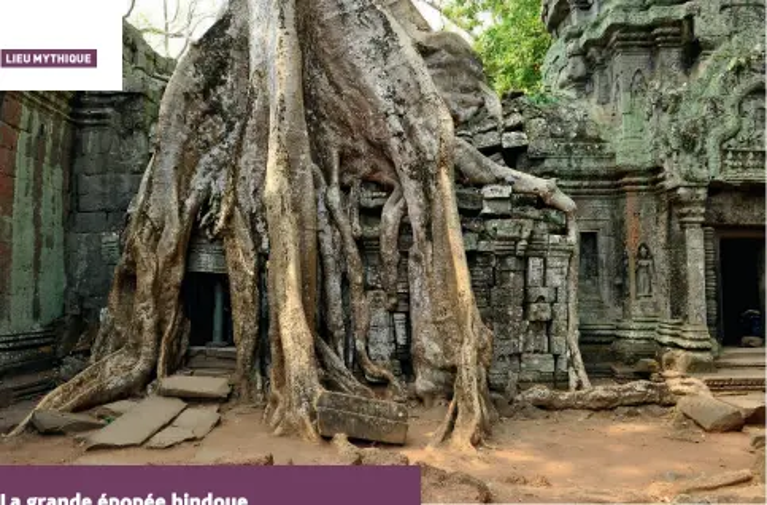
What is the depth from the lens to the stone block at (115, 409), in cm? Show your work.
Opposite edges: (95, 414), (136, 403)
Physical size across the line of sight ≈ 35.0 cm
Size in the image = √((136 - 95)² + (414 - 403)²) = 42 px
Focal length ≈ 610 px
Distance = focal length × physical size / size in the image = 610 × 35.0 / 42 = 508.3 cm
